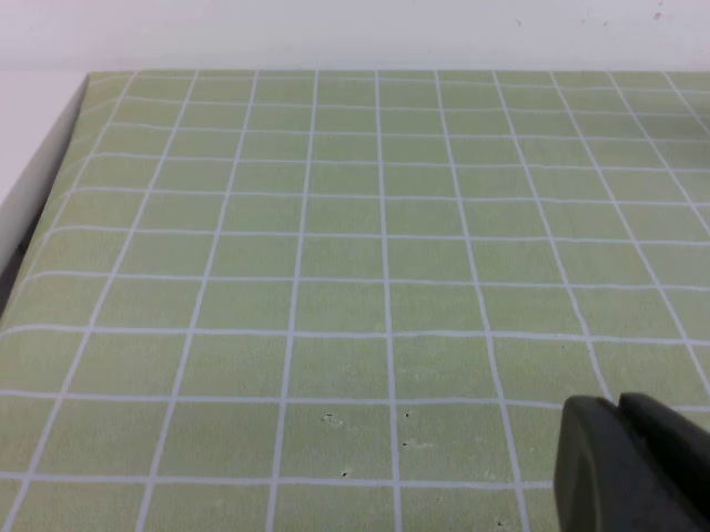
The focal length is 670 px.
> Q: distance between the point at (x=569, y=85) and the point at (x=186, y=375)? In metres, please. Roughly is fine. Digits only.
0.42
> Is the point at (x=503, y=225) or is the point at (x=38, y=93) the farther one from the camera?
point at (x=38, y=93)
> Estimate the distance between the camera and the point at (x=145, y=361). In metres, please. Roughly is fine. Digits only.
0.33
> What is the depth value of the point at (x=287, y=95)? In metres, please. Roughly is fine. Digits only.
0.55
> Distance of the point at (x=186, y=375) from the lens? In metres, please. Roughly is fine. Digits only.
0.32
